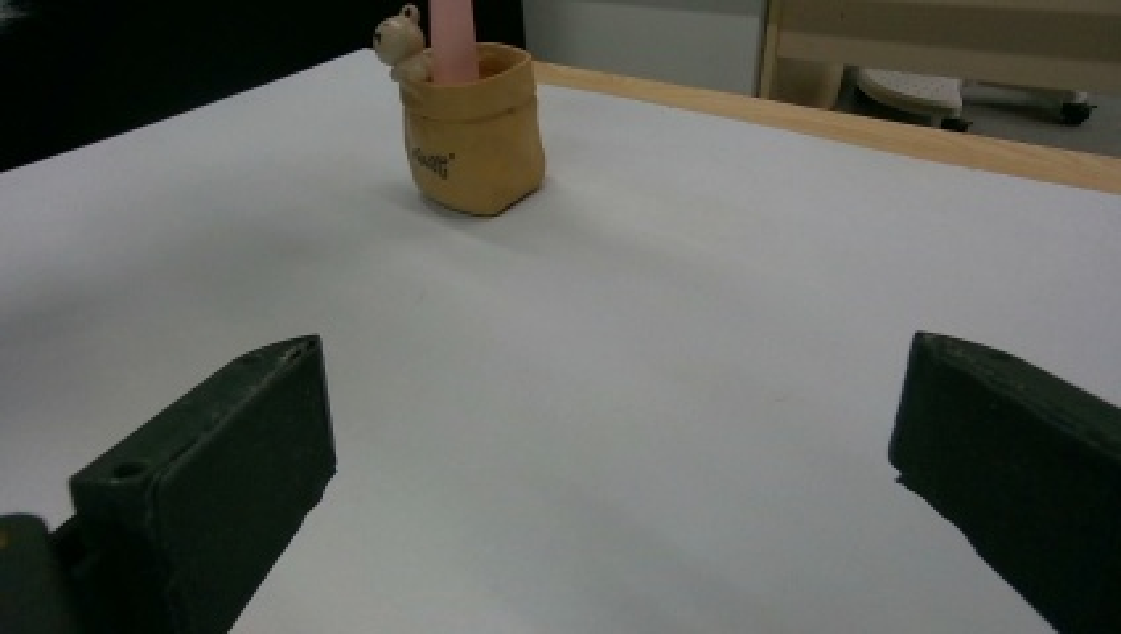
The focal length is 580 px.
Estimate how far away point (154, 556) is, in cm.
5.5
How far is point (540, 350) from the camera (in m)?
0.246
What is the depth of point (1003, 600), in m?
0.153
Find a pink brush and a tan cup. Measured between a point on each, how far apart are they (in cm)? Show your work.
Pink brush: pixel (453, 38), depth ≈ 30.3 cm
Tan cup: pixel (471, 133), depth ≈ 30.3 cm
Offset across the image ≈ 5.2 cm
Depth offset = 30.3 - 30.3 = 0.0 cm
Straight-line distance = √(offset across the image² + depth offset²) = √(5.2² + 0.0²) = 5.2 cm
